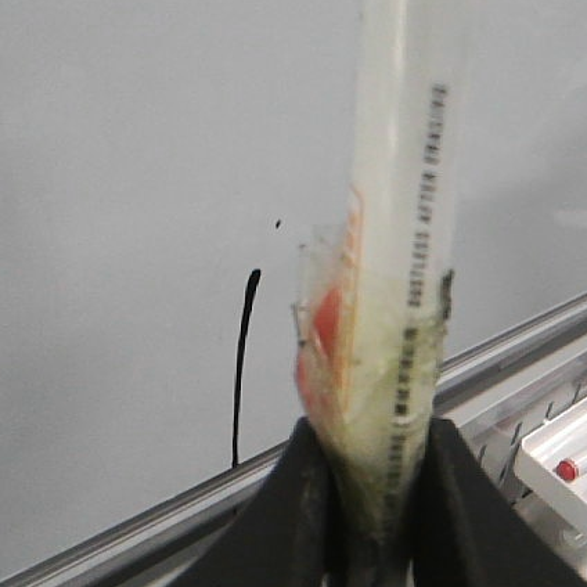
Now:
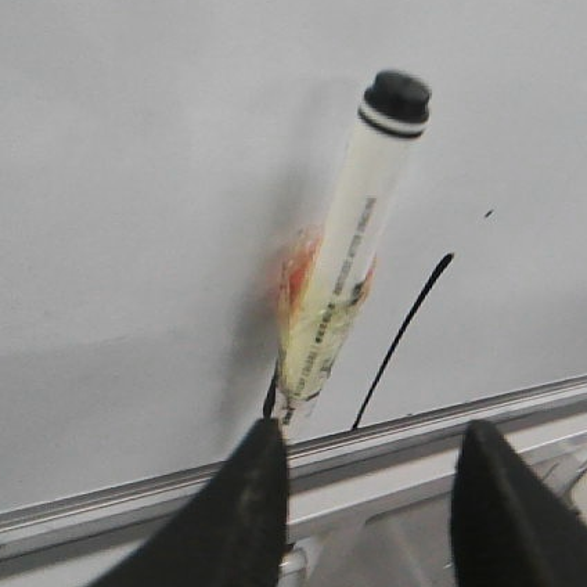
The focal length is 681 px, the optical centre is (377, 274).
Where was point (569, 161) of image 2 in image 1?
[343, 150]
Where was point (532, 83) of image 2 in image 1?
[264, 86]
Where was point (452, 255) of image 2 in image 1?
[259, 270]
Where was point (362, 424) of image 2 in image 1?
[240, 460]
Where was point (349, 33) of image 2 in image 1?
[38, 79]
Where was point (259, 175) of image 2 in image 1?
[1, 237]
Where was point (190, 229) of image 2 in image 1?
out of view
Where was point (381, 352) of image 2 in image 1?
[230, 382]
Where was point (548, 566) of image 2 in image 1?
on the gripper
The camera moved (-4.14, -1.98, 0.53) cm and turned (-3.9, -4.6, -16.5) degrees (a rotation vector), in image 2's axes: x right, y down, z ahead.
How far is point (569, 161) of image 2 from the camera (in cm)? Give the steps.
Same point in image 1: (343, 150)
Lens distortion: small
With the camera's turn undone = (343, 150) rotated by (3.9, 4.6, 16.5) degrees = (441, 105)
Parallax in x = 441 - 569 = -128 px
Pixels from centre = 441 - 377 = 64 px
Depth = (focal length * move right - pixels from centre * move ahead) / parallax = (681 * (-4.14) - 64 * 0.53) / (-128) = (-2819.34 - 33.92) / (-128) = -2853.26 / (-128) = 22.3 cm
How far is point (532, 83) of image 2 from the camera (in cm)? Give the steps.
Same point in image 1: (264, 86)
Lens distortion: small
With the camera's turn undone = (264, 86) rotated by (3.9, 4.6, 16.5) degrees = (382, 20)
Parallax in x = 382 - 532 = -150 px
Pixels from centre = 382 - 377 = 5 px
Depth = (focal length * move right - pixels from centre * move ahead) / parallax = (681 * (-4.14) - 5 * 0.53) / (-150) = (-2819.34 - 2.65) / (-150) = -2821.99 / (-150) = 18.8 cm
